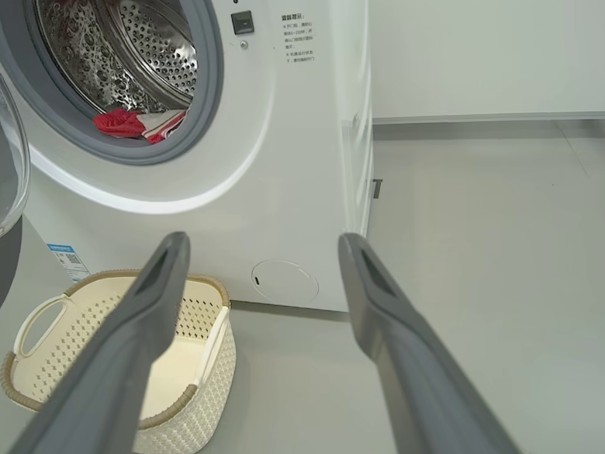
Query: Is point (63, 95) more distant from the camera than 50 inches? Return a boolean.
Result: false
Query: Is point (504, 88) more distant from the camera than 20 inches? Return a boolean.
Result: true
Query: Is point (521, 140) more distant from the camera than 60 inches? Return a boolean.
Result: false
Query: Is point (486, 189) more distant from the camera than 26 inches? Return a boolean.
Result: true
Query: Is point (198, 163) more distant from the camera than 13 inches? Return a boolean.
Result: true
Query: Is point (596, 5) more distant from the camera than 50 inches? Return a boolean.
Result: false
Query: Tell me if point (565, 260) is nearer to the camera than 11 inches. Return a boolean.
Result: false
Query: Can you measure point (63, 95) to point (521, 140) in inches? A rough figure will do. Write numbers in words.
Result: forty inches
